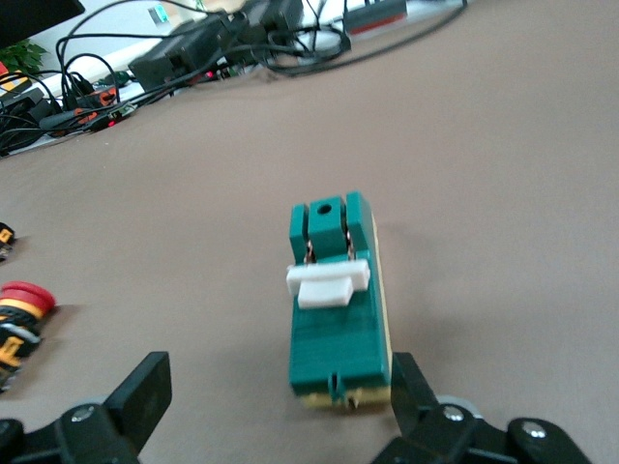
> Is there a switch in view? Write 1 for yes and 0 for no.
1
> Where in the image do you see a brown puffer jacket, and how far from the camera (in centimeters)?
Not in view.
> Depth to point <285, 170>, please. In centimeters, please. Round it. Leave out the unit.
34
